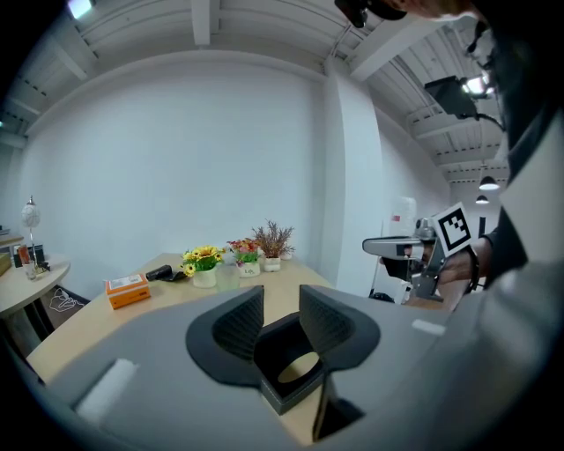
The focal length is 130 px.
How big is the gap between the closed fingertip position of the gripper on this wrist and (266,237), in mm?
585

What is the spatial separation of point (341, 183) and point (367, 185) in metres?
0.27

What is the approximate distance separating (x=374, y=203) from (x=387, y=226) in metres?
0.44

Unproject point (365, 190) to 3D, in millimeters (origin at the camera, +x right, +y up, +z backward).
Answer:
(694, 275, -989)

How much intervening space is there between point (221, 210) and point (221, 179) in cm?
23.3

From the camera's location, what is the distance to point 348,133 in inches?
36.00

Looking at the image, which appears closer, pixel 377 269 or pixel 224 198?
pixel 224 198

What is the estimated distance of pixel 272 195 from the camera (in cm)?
102.3

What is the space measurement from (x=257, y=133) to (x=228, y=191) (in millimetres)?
526

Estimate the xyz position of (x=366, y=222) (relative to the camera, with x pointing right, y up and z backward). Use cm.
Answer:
(70.9, 1.0, -101.4)

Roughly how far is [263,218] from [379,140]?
1.38m

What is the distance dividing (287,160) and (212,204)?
682mm

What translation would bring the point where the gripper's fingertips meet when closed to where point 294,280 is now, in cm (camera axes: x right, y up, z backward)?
(5.4, -22.5, -50.6)

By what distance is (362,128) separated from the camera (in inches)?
37.78

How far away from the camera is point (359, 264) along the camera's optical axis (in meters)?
1.03

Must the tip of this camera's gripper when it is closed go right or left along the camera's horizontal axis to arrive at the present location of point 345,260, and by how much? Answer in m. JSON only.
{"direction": "right", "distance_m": 0.502}

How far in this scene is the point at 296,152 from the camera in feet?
3.44

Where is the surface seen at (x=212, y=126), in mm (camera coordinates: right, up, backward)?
(-535, 753, -824)

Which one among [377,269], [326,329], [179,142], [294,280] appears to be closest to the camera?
[326,329]

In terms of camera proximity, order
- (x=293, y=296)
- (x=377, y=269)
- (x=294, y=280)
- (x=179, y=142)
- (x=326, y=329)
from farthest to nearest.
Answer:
1. (x=377, y=269)
2. (x=179, y=142)
3. (x=294, y=280)
4. (x=293, y=296)
5. (x=326, y=329)

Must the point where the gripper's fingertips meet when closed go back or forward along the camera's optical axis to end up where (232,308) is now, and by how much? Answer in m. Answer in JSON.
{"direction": "back", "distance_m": 0.041}

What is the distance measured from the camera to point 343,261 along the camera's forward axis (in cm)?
97.6

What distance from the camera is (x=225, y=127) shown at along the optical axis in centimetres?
85.4

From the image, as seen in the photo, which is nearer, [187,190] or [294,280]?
[294,280]

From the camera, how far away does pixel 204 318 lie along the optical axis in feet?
0.18

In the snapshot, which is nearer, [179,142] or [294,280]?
[294,280]

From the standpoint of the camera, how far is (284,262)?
2.844ft
